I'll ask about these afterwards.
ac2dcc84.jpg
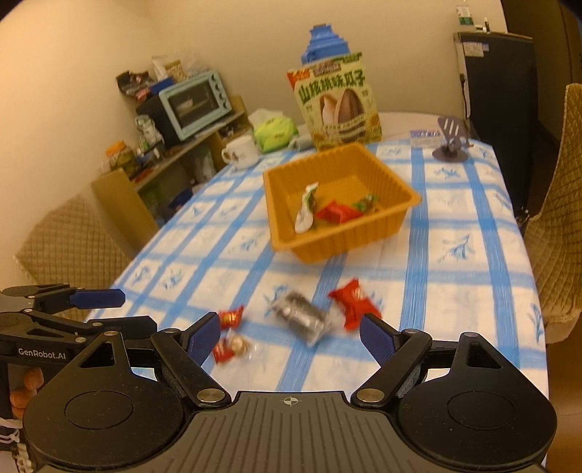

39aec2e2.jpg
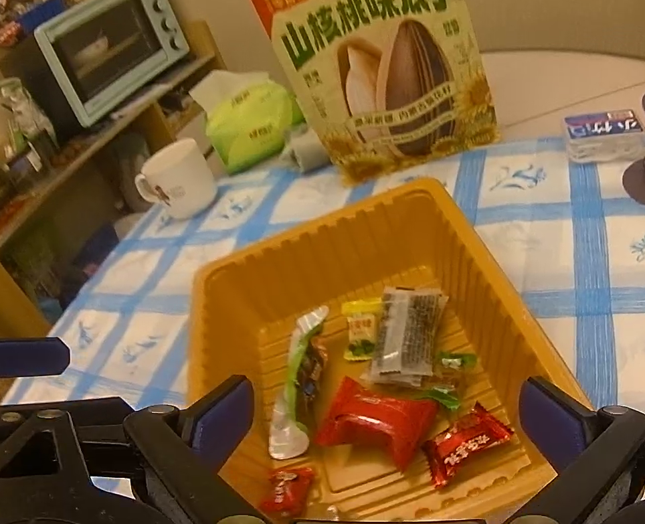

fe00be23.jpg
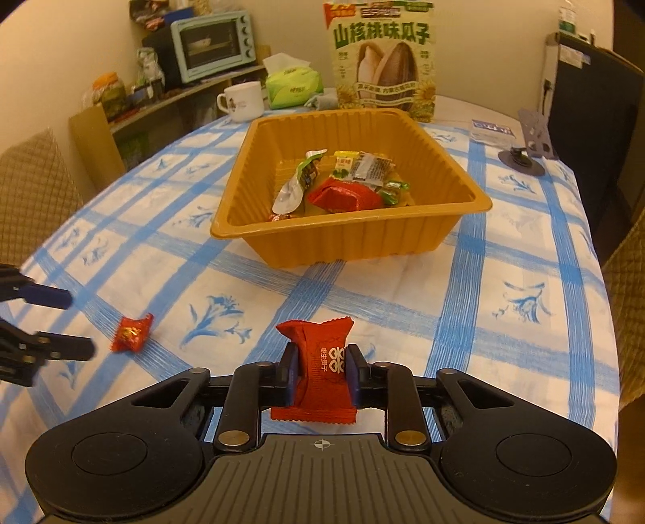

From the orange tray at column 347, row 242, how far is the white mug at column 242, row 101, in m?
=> 0.518 metres
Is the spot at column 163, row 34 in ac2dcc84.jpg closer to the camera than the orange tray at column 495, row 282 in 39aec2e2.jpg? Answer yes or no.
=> No
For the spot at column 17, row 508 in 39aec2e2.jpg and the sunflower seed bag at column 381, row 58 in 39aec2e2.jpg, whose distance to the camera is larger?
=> The sunflower seed bag at column 381, row 58 in 39aec2e2.jpg
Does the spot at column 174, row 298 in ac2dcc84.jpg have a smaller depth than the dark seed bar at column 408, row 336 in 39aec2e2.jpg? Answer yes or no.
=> No
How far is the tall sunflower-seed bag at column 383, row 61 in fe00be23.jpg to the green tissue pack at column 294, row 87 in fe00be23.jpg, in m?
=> 0.262 metres
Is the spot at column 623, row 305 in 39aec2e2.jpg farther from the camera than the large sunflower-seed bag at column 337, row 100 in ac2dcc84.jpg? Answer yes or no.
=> No
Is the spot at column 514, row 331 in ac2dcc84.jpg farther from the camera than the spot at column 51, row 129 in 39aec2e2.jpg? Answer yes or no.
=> No
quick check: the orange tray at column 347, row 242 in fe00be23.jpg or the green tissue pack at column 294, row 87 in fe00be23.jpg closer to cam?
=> The orange tray
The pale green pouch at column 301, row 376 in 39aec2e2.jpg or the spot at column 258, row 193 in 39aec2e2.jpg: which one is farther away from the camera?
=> The spot at column 258, row 193 in 39aec2e2.jpg
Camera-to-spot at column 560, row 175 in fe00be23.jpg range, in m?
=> 0.366 metres
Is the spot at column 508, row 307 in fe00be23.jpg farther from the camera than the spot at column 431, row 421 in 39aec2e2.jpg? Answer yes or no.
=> No
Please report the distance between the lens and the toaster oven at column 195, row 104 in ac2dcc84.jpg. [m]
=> 1.288 metres
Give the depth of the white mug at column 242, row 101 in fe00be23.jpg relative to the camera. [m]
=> 0.558 metres
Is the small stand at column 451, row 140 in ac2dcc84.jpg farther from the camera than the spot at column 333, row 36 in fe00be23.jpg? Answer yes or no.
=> Yes
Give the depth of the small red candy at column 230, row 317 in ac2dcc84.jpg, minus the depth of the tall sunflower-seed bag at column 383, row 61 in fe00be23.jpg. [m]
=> -0.078 metres
